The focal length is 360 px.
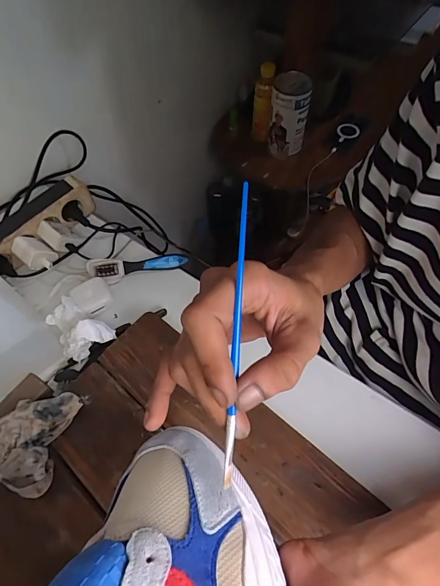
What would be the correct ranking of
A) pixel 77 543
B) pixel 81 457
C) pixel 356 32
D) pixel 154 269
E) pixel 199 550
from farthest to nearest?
pixel 356 32 > pixel 154 269 > pixel 81 457 > pixel 77 543 > pixel 199 550

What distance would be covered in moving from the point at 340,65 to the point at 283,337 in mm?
921

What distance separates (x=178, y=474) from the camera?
0.714 ft

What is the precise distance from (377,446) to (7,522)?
391 mm

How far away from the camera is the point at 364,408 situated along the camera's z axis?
0.43 meters

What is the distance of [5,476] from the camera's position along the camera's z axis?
34.4 centimetres

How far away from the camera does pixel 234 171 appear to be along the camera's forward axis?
3.720ft

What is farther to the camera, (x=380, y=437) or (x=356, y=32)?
(x=356, y=32)

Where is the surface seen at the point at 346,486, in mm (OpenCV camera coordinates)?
(123, 187, 347)

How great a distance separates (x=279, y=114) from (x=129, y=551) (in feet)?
2.76

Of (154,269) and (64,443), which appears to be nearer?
(64,443)

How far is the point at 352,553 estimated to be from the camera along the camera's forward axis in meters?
0.20

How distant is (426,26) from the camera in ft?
3.78

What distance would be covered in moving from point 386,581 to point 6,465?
0.33 meters

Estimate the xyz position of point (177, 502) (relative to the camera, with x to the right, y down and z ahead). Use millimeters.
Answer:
(-24, 118, 202)

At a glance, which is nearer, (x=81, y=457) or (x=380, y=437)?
(x=81, y=457)

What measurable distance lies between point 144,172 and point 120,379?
0.71 metres

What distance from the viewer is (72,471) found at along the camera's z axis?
0.37m

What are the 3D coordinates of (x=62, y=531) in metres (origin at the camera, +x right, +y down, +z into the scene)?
(-0.150, 0.227, 0.341)

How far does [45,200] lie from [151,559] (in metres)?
0.53

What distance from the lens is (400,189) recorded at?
340 mm

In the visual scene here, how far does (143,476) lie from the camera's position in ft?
0.74

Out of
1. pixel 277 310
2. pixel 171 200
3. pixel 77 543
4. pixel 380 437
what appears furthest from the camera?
pixel 171 200
